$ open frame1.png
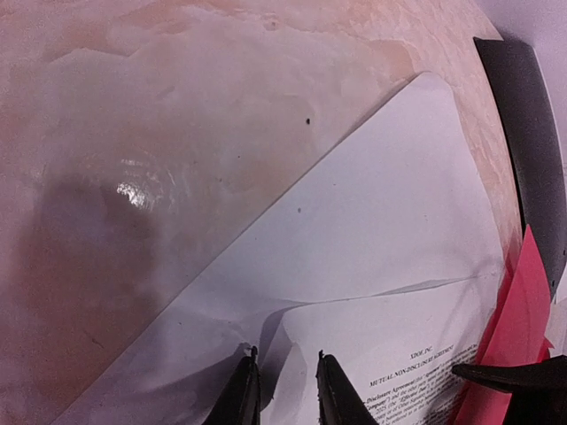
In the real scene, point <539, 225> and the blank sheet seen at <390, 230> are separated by 25.4 cm, point to point.
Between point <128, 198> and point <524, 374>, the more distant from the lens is point <524, 374>.
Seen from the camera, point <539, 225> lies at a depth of 25.6 cm.
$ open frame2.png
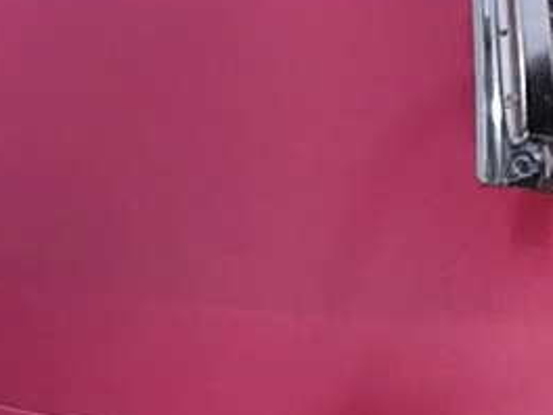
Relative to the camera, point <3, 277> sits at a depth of 18.8 cm.
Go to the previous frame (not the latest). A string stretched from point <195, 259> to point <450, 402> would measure 18.8 cm.
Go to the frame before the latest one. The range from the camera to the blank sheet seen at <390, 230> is 13.4 cm.
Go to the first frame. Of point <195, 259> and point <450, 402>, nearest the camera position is point <195, 259>.
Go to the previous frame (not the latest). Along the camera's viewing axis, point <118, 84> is 8.0 cm out.
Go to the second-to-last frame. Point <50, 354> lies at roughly 6.5 cm from the camera.
